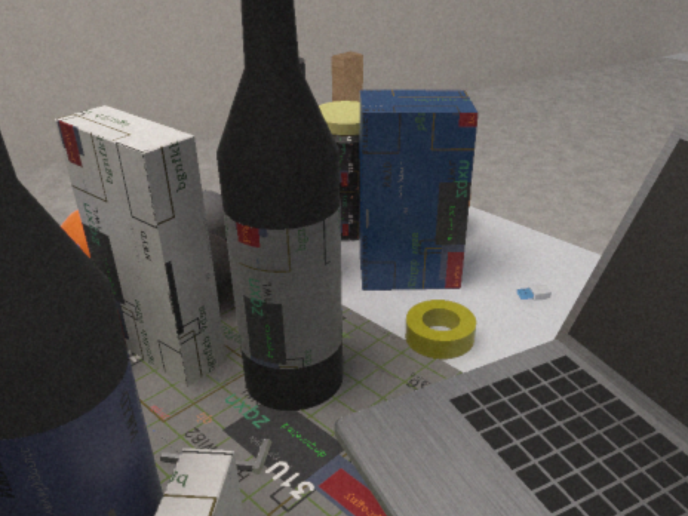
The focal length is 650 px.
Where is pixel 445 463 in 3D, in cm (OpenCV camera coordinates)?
(6.6, 13.3, 41.4)

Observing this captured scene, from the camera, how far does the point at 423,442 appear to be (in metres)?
0.430

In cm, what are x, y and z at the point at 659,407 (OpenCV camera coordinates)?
(22.3, 10.5, 44.3)

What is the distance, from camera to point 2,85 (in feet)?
8.462

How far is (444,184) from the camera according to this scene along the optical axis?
1.835 ft

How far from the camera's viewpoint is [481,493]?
0.393 meters

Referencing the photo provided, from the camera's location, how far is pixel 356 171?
0.652m

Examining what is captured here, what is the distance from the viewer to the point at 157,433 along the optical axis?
1.511 ft

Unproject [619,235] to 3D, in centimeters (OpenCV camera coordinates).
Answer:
(21.4, -1.8, 49.4)

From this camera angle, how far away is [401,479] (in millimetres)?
404

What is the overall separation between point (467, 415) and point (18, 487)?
0.284 meters

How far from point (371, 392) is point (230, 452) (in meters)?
0.187

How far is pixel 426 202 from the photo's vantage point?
568 mm

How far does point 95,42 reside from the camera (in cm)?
266.9
